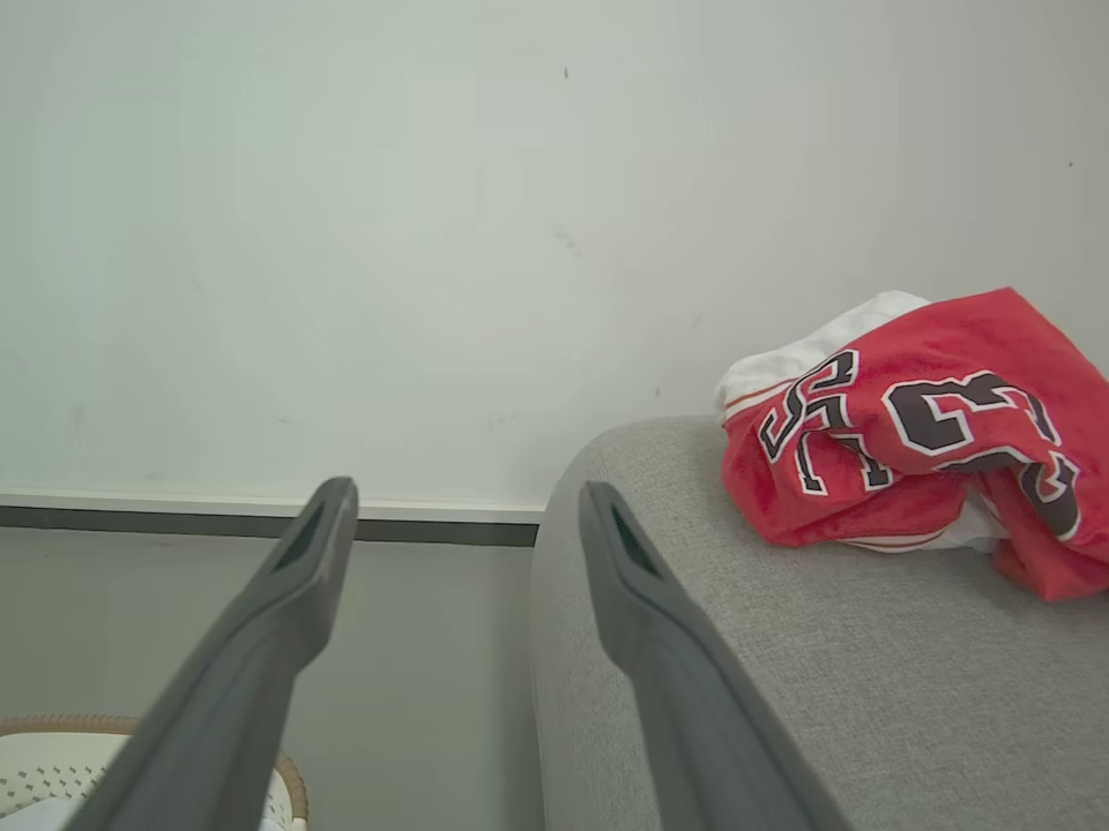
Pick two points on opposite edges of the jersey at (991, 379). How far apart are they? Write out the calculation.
Actual span ≈ 12.9 cm
Opposite edges: (957, 548), (1010, 289)
Span in the image = √((1010 - 957)² + (548 - 289)²) = 264 px
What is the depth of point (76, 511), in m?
0.778
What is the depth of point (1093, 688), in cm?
21.6
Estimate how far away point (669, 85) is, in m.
0.549
